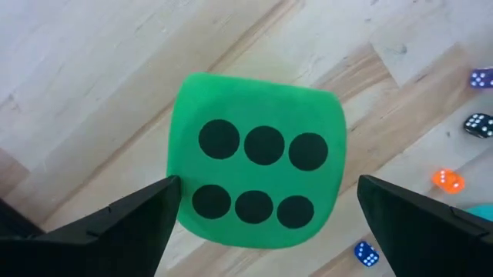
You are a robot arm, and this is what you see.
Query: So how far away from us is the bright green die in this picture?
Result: Roughly 10.3 centimeters.
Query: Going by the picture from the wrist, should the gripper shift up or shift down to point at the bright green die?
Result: Up.
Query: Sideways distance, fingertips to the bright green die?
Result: Left 0.6 centimeters.
